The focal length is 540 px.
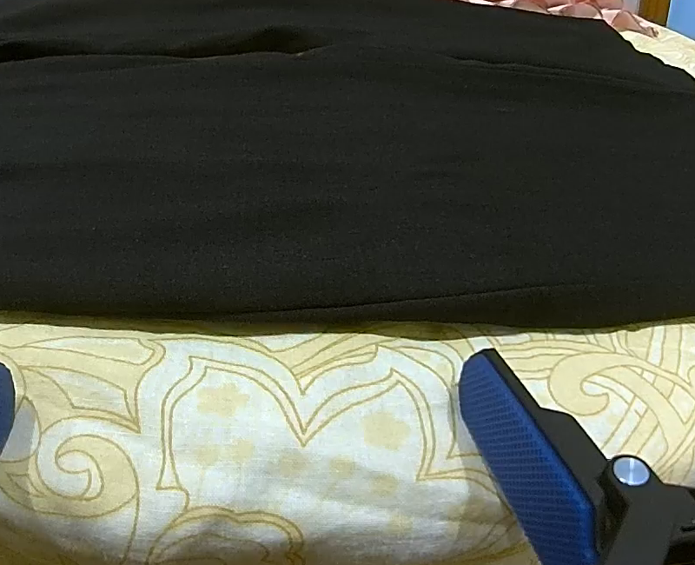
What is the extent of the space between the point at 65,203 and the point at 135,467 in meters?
0.09

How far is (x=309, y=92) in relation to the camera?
0.20 metres

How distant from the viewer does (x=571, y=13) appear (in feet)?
1.52

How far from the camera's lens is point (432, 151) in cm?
18.1

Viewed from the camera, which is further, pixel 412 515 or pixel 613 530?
pixel 412 515

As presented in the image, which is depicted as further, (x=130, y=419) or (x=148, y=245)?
(x=148, y=245)

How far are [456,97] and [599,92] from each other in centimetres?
8.4

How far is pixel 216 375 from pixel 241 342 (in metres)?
0.01

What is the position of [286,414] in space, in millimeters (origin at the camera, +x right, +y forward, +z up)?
(-13, 118, -30)

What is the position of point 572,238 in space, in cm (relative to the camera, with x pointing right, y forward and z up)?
(7.3, 16.2, 1.2)

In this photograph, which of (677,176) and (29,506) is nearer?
(29,506)

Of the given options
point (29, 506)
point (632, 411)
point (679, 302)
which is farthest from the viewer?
point (679, 302)

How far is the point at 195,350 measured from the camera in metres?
0.13

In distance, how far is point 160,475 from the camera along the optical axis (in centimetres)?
10.5

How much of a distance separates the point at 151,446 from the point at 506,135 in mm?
163

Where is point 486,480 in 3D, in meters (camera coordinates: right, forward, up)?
(0.033, 0.113, -0.045)

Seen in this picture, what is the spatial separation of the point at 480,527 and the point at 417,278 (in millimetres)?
66

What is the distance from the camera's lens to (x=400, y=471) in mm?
113

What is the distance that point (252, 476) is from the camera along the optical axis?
10.8 centimetres

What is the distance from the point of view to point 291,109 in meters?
0.19

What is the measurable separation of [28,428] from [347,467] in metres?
0.07

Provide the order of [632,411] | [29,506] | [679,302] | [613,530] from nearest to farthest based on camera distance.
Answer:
[613,530], [29,506], [632,411], [679,302]

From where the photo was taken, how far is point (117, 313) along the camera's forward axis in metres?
0.13
